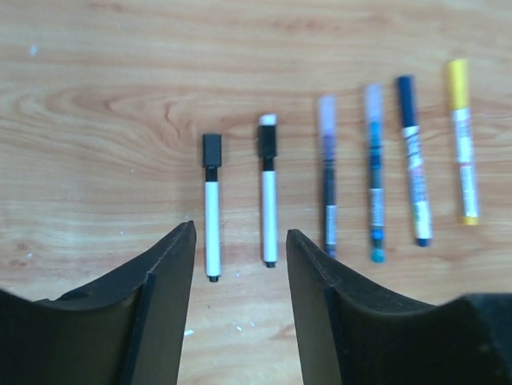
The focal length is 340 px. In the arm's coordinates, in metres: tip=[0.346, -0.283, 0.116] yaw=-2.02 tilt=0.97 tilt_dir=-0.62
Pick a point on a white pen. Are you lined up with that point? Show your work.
White pen: pixel (267, 124)
Spot straight below the gripper: (210, 227)
Error right in the image ≈ 0.037 m
Error up in the image ≈ 0.075 m
Image right, in the arm's axes = (cos(yaw), sin(yaw)) = (cos(-2.02), sin(-2.02)) = (-0.434, -0.901)
Image up, in the arm's axes = (-sin(yaw), cos(yaw)) = (0.901, -0.434)
Move = error right * image right + error up * image up = 0.037 * (-0.434, -0.901) + 0.075 * (0.901, -0.434) = (0.052, -0.066) m
Target = tip + move = (0.346, -0.283) + (0.052, -0.066) = (0.398, -0.349) m
Distance to move = sqrt(0.052^2 + (-0.066)^2) = 0.084 m
Lined up (within 0.02 m)? 0.084 >= 0.02, so no
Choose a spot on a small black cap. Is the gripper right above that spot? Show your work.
Small black cap: pixel (211, 139)
Spot straight below the gripper: (210, 227)
Error right in the image ≈ -0.001 m
Error up in the image ≈ 0.060 m
Image right, in the arm's axes = (cos(yaw), sin(yaw)) = (cos(-2.02), sin(-2.02)) = (-0.434, -0.901)
Image up, in the arm's axes = (-sin(yaw), cos(yaw)) = (0.901, -0.434)
Move = error right * image right + error up * image up = -0.001 * (-0.434, -0.901) + 0.060 * (0.901, -0.434) = (0.054, -0.025) m
Target = tip + move = (0.346, -0.283) + (0.054, -0.025) = (0.400, -0.308) m
Distance to move = sqrt(0.054^2 + (-0.025)^2) = 0.060 m
Lined up (within 0.02 m)? 0.060 >= 0.02, so no
